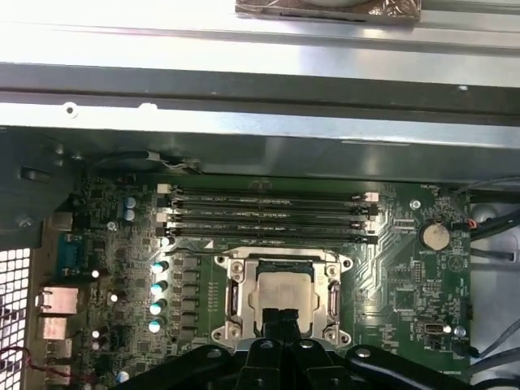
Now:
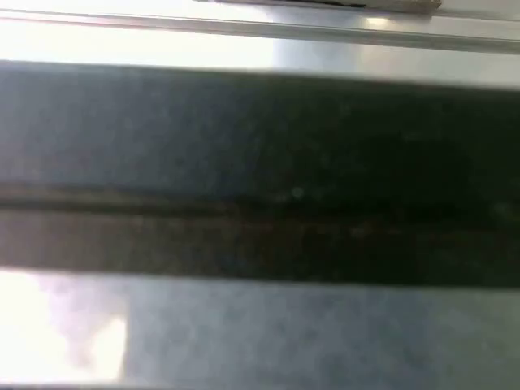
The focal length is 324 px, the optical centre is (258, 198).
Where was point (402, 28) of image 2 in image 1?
[392, 36]
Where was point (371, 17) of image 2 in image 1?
[370, 29]
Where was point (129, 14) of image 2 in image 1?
[192, 28]
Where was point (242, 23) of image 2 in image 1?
[275, 35]
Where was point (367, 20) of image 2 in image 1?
[367, 31]
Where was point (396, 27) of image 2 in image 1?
[388, 36]
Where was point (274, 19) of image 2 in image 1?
[297, 31]
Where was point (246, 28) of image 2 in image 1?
[278, 38]
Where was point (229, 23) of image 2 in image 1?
[265, 34]
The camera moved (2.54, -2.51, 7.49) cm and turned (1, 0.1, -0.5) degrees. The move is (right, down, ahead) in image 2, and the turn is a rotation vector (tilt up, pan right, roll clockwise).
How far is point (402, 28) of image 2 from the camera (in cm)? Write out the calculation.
Match in image 1: (392, 36)
Lens distortion: small
With the camera's turn undone = (392, 36) rotated by (-1, -0.1, 0.5) degrees = (392, 44)
Disparity in y = 44 - 28 = 16 px
Pixels from centre = 44 - 198 = -154 px
Depth = (focal length * move down - pixels from centre * move ahead) / disparity = (324 * (-2.51) - (-154) * 7.49) / 16 = (-813.24 - (-1153.46)) / 16 = 340.22 / 16 = 21.3 cm
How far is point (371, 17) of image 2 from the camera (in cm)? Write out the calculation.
Match in image 1: (370, 29)
Lens distortion: small
With the camera's turn undone = (370, 29) rotated by (-1, -0.1, 0.5) degrees = (370, 37)
Disparity in y = 37 - 17 = 20 px
Pixels from centre = 37 - 198 = -161 px
Depth = (focal length * move down - pixels from centre * move ahead) / disparity = (324 * (-2.51) - (-161) * 7.49) / 20 = (-813.24 - (-1205.89)) / 20 = 392.65 / 20 = 19.6 cm
